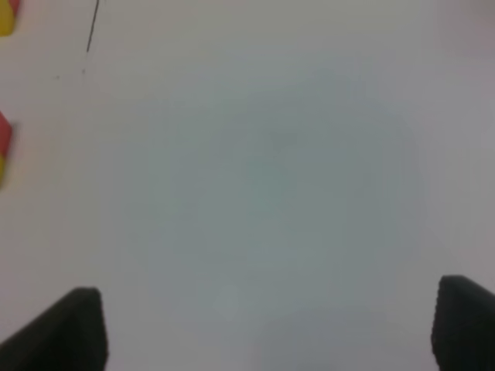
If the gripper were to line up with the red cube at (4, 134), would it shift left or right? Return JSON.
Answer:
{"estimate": "left"}
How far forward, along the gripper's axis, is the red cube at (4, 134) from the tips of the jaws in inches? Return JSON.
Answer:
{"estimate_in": 13.9}
